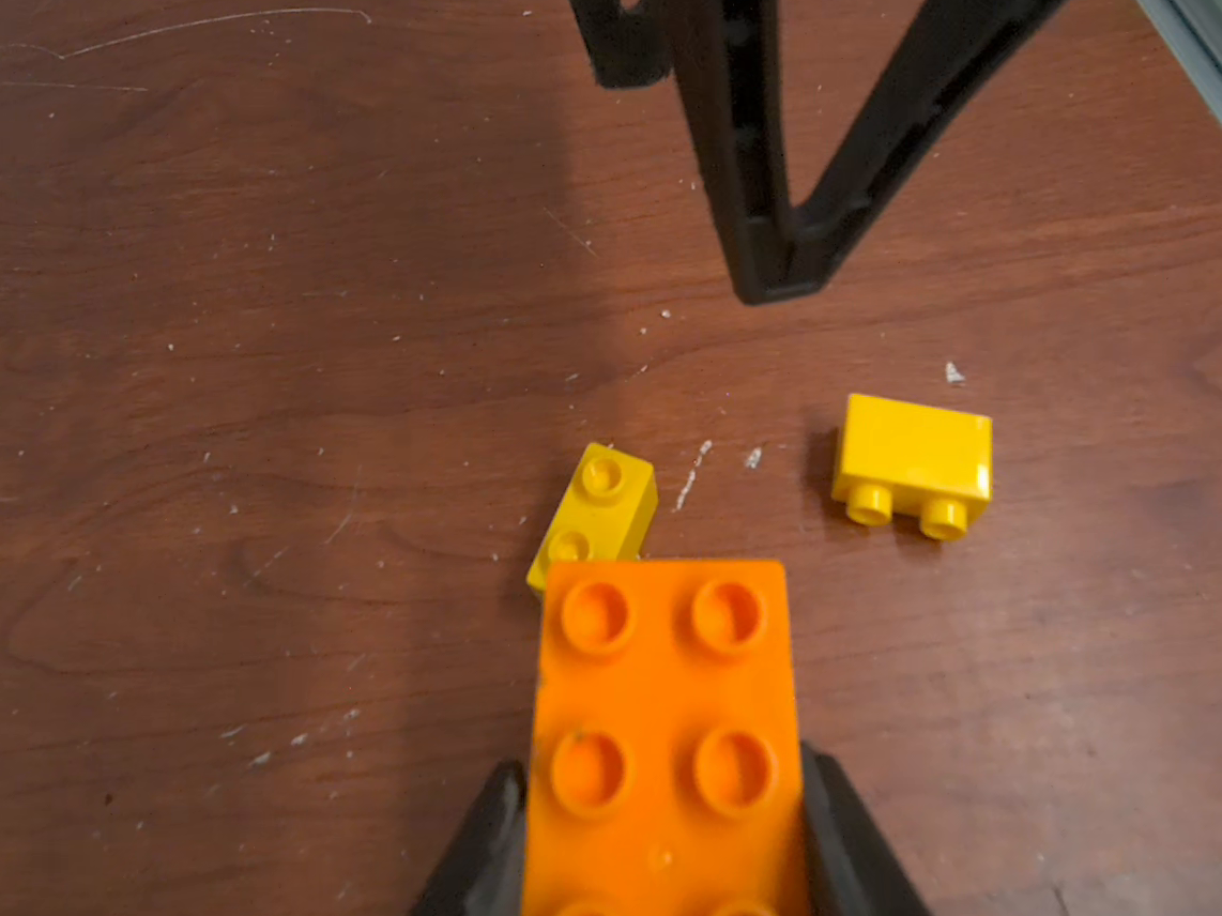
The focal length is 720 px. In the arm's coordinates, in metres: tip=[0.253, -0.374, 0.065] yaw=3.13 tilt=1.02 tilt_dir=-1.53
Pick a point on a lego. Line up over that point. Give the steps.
Lego: at (916, 452)
Spot straight below the gripper: (670, 779)
Gap right in the picture: about 0.050 m
Gap up in the picture: about 0.060 m
Picture right, in the arm's axes = (cos(yaw), sin(yaw)) = (cos(3.13), sin(3.13)) = (-1.000, 0.012)
Picture up, in the arm's axes = (-sin(yaw), cos(yaw)) = (-0.012, -1.000)
Move = gap right * picture right + gap up * picture up = 0.050 * (-1.000, 0.012) + 0.060 * (-0.012, -1.000) = (-0.051, -0.059) m
New position = tip + move = (0.253, -0.374) + (-0.051, -0.059) = (0.202, -0.433) m
Length of the move = sqrt((-0.051)^2 + (-0.059)^2) = 0.078 m
Lined up before moving (within 0.02 m)? 0.078 >= 0.02, so no
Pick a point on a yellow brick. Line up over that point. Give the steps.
Yellow brick: at (610, 501)
Spot straight below the gripper: (670, 779)
Gap right in the picture: about -0.014 m
Gap up in the picture: about 0.049 m
Picture right, in the arm's axes = (cos(yaw), sin(yaw)) = (cos(3.13), sin(3.13)) = (-1.000, 0.012)
Picture up, in the arm's axes = (-sin(yaw), cos(yaw)) = (-0.012, -1.000)
Move = gap right * picture right + gap up * picture up = -0.014 * (-1.000, 0.012) + 0.049 * (-0.012, -1.000) = (0.013, -0.049) m
New position = tip + move = (0.253, -0.374) + (0.013, -0.049) = (0.266, -0.423) m
Length of the move = sqrt(0.013^2 + (-0.049)^2) = 0.051 m
Lined up before moving (within 0.02 m)? 0.051 >= 0.02, so no
